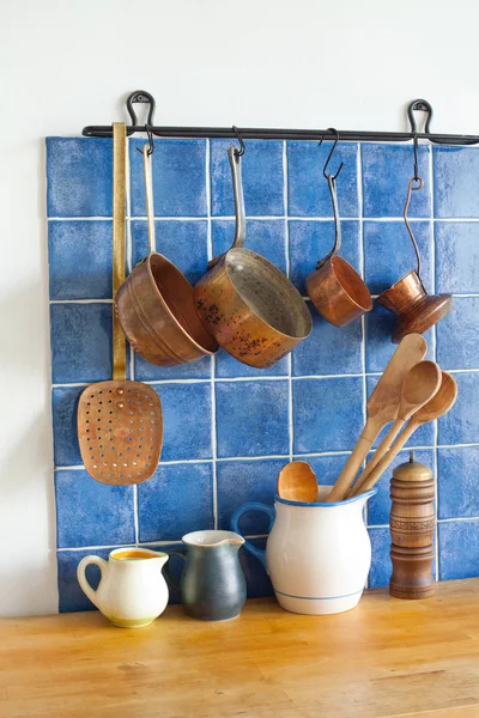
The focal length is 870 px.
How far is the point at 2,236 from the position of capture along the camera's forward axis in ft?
4.40

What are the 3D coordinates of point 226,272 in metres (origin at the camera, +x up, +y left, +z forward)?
(0.13, 0.02, 1.29)

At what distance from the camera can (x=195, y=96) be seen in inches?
55.1

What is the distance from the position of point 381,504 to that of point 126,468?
1.46 ft

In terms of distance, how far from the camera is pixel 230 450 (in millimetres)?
1426

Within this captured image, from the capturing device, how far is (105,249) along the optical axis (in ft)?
4.49

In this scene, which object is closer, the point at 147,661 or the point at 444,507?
the point at 147,661

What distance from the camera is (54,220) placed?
135 centimetres

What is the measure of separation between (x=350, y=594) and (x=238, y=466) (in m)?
0.27

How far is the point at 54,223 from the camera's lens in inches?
53.1

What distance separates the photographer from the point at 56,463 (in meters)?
1.36

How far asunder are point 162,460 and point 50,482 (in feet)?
0.58

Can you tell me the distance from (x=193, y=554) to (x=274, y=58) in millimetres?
808

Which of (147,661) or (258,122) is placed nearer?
(147,661)

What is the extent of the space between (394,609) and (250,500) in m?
0.28

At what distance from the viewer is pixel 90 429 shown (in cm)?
135

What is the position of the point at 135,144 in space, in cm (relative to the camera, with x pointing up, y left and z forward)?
(34, 16, 138)

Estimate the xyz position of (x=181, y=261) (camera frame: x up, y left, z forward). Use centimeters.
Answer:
(16, 9, 140)

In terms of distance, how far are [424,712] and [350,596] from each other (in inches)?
13.6

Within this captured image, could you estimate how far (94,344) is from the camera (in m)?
1.37
